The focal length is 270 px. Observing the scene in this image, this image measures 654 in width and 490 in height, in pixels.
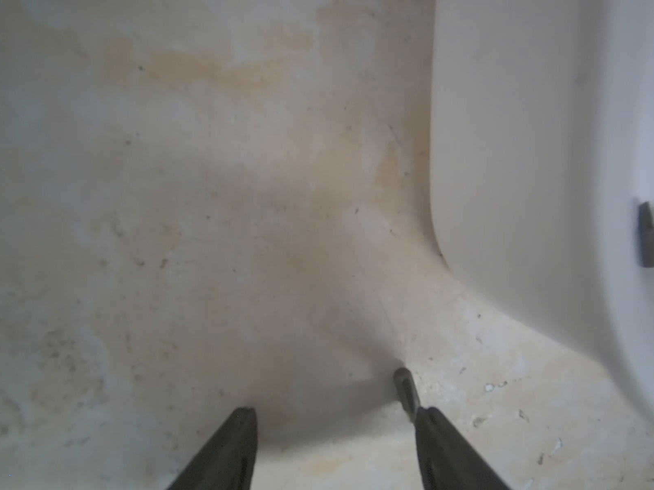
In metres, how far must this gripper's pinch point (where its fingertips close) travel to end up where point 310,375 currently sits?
0.012

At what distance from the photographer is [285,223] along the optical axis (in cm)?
8.9

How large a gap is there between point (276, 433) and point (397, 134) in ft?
0.345

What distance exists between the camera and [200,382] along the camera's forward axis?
0.291 feet

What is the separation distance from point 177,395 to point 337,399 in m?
0.054

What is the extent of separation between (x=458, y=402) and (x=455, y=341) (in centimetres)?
2.4

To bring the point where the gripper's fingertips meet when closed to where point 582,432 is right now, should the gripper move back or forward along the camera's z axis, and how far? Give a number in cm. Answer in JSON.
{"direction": "forward", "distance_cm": 2.6}

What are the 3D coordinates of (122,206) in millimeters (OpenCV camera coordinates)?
(-60, -10, 81)

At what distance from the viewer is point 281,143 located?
0.087 metres

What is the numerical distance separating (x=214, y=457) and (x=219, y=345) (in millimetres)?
30

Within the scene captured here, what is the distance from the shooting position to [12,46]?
73 mm

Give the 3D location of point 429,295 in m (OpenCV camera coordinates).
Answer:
(0.038, 0.017, 0.100)

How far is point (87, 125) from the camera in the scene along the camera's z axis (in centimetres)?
7.8

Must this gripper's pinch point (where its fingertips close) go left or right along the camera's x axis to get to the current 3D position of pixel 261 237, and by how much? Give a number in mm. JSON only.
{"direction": "left", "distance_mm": 21}

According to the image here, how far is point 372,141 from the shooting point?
0.092 metres

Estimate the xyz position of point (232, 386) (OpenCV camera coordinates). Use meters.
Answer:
(-0.032, 0.045, 0.091)

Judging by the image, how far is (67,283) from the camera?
0.261 ft

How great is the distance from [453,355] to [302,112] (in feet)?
0.322

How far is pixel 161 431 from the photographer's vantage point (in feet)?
0.287

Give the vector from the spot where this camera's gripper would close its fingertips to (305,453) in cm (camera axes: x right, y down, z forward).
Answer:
(-0.8, 1.7, 0.4)

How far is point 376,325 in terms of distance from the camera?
0.321ft
